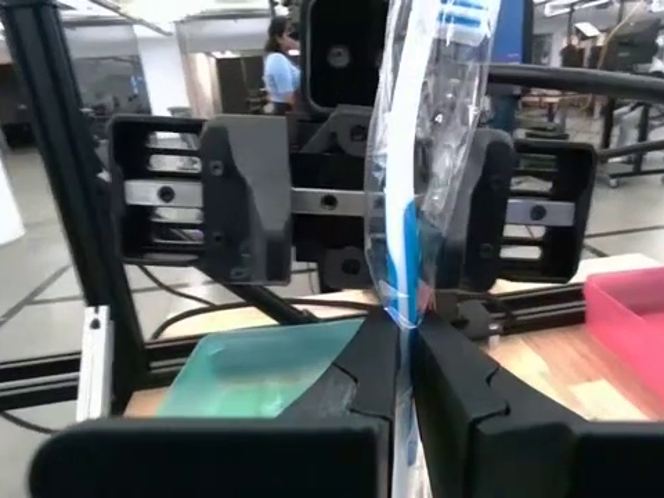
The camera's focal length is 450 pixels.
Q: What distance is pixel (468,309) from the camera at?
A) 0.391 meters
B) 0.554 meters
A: B) 0.554 meters
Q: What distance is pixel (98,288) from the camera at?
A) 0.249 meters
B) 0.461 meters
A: B) 0.461 meters
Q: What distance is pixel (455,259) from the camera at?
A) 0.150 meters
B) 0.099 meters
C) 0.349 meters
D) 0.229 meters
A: A) 0.150 meters
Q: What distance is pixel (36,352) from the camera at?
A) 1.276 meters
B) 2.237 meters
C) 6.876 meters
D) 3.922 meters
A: B) 2.237 meters
